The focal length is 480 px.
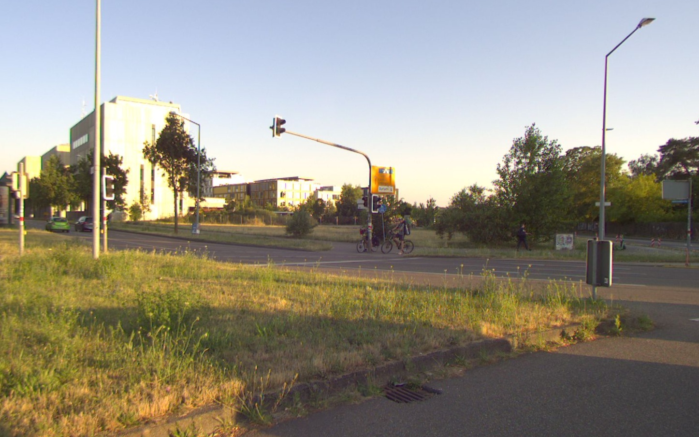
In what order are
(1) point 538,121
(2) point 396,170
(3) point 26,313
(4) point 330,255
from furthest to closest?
(1) point 538,121
(2) point 396,170
(4) point 330,255
(3) point 26,313

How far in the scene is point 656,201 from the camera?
224ft

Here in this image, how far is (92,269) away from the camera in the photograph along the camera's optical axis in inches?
430

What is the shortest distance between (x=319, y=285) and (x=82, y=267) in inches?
262

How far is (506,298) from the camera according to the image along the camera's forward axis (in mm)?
7176

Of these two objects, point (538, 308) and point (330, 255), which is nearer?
point (538, 308)

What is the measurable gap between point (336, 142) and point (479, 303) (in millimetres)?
17857

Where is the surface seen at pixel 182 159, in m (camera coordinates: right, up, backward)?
(-15.49, 5.24, -43.44)

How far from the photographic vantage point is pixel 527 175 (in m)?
32.2

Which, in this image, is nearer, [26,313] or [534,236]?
[26,313]

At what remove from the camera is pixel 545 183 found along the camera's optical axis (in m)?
31.7

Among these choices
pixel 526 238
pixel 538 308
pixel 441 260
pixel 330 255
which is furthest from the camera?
pixel 526 238

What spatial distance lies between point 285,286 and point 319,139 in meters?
15.6

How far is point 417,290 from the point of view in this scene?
8.81 m

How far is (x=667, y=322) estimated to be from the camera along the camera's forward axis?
7.81 meters

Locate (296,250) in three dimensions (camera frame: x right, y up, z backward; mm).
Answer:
(-3001, -1715, -26444)

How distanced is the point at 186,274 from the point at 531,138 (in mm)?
26981

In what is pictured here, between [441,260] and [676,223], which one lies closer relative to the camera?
[441,260]

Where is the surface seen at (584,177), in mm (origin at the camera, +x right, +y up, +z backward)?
(38156, 6501, -81826)

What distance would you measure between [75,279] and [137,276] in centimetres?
124

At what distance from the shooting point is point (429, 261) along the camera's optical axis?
19681 millimetres

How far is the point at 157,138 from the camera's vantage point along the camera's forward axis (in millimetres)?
41763

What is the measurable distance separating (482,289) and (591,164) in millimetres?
79464
